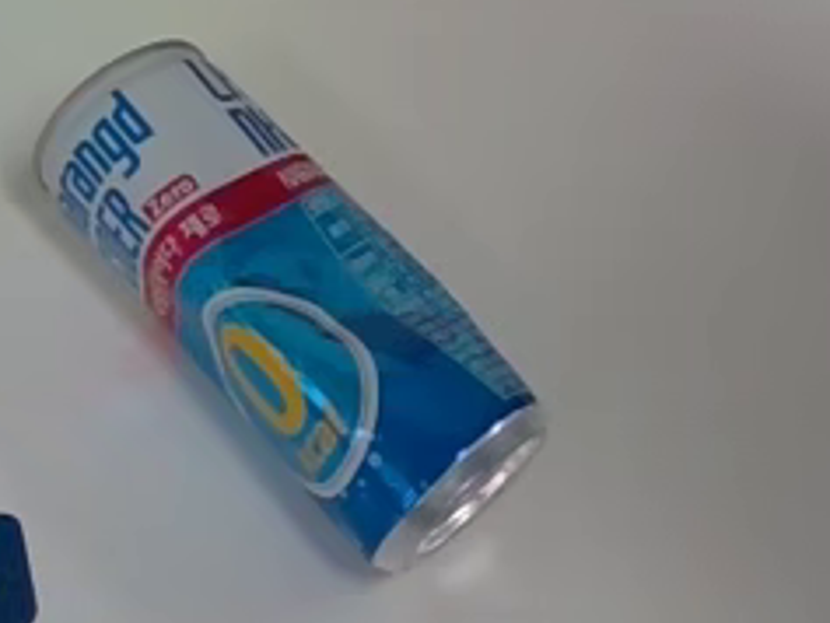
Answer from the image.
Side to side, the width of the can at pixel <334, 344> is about 53 mm.
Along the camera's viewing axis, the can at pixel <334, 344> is 304 mm out.
